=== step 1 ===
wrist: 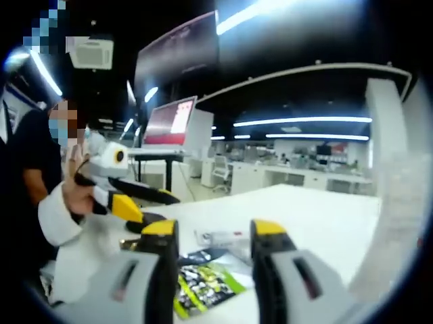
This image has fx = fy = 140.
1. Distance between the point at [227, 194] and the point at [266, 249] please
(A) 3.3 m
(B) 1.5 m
A
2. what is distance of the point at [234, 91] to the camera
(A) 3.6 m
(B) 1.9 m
A
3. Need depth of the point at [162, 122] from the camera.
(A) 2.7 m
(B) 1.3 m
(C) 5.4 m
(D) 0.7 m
D
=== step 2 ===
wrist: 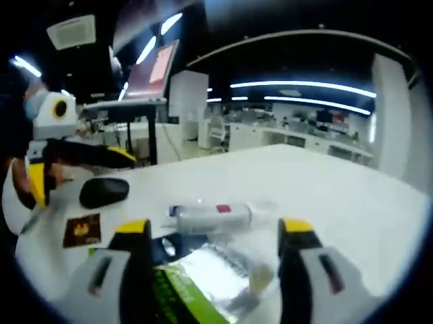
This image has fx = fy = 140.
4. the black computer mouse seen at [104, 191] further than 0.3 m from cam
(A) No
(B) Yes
A
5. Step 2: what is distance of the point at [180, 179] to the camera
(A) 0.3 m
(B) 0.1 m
A
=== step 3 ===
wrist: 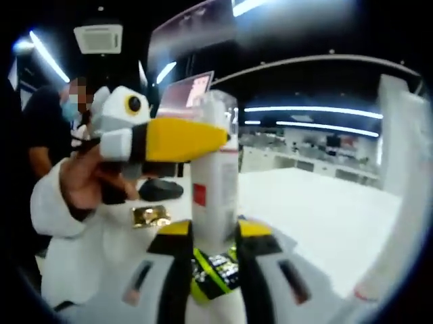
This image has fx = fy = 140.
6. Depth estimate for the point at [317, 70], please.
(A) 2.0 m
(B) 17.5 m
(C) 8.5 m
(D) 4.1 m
A
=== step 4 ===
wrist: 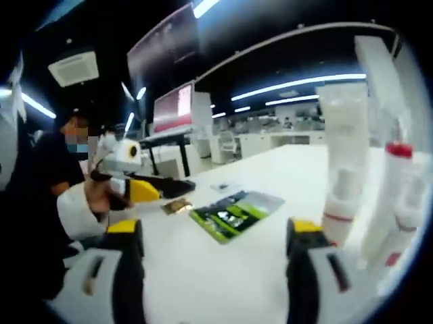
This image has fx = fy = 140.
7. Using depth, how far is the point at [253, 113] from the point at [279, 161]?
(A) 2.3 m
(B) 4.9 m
B
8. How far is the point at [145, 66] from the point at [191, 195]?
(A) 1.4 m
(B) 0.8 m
B
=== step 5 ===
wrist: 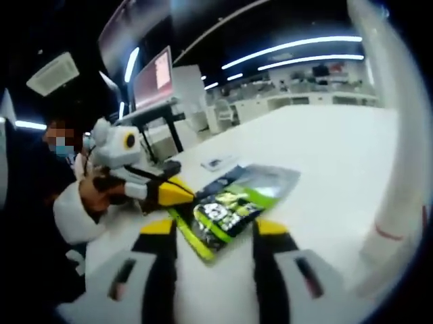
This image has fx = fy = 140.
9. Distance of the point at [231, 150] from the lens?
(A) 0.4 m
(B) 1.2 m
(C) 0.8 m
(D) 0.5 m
A
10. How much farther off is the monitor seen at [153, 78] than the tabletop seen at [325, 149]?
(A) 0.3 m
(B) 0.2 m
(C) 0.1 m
A
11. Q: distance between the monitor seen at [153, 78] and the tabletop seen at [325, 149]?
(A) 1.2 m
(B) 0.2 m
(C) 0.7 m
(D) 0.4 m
C
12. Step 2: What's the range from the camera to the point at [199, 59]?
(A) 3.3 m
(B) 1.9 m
A
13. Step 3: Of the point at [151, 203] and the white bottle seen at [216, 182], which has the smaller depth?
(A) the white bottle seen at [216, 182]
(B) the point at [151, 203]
A
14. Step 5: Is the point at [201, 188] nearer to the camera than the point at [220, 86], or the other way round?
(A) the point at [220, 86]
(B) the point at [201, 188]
B
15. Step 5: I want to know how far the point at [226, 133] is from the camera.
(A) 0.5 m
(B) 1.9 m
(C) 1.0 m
A
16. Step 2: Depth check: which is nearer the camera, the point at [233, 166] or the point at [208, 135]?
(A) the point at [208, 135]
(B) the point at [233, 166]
B
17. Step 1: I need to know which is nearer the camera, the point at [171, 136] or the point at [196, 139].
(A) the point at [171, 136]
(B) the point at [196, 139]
A
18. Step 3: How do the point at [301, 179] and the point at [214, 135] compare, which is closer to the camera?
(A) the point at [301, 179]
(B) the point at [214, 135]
B
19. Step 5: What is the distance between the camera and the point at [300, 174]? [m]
0.2 m
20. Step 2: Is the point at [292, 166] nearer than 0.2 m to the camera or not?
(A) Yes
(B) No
B
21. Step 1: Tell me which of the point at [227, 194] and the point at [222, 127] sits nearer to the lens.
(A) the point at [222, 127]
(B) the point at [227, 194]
B
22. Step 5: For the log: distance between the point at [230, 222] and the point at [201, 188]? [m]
0.1 m
